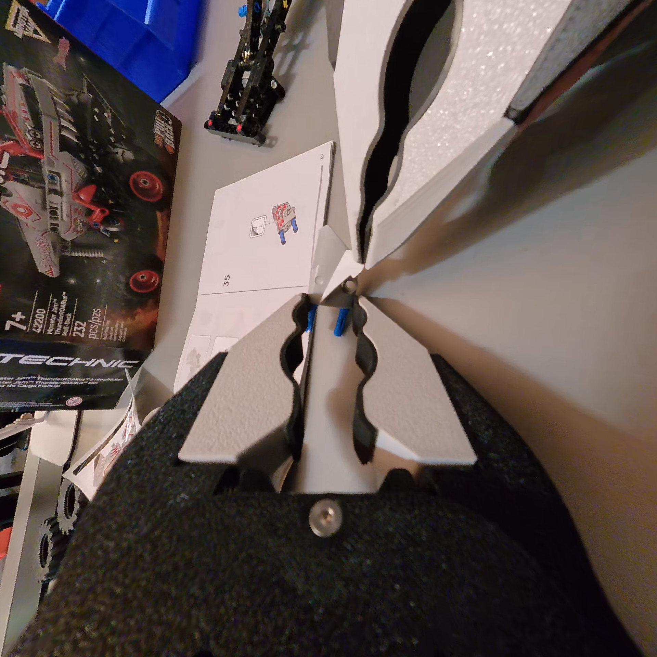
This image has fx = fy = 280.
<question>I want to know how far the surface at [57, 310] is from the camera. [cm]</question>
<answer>~21.3 cm</answer>
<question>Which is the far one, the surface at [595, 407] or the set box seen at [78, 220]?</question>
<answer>The set box seen at [78, 220]</answer>
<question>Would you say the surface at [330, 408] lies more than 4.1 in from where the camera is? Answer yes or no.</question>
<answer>Yes</answer>
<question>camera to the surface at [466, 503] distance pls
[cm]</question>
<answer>~5.6 cm</answer>
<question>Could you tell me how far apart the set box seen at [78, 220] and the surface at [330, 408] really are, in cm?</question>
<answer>~25.7 cm</answer>
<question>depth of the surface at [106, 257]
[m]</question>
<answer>~0.242 m</answer>
